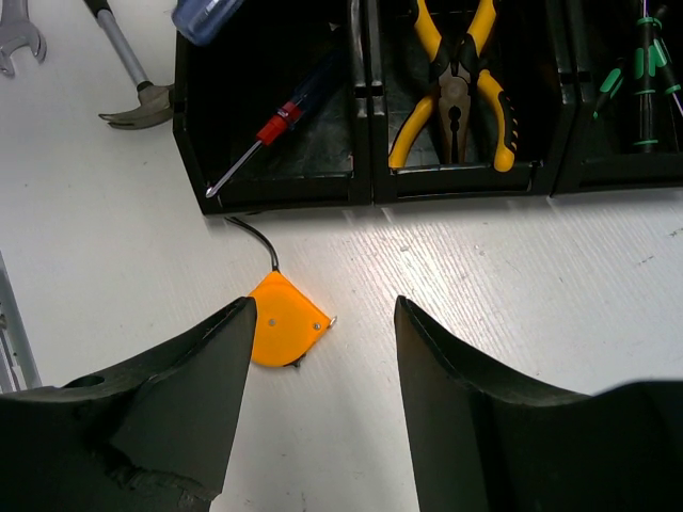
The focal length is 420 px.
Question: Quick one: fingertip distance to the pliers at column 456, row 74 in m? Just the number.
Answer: 0.21

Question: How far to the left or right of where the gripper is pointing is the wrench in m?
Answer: 0.28 left

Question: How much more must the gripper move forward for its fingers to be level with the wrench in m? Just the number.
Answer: 0.31

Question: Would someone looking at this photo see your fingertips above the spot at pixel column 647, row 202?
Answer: no

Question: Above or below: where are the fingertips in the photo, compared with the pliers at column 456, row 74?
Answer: below

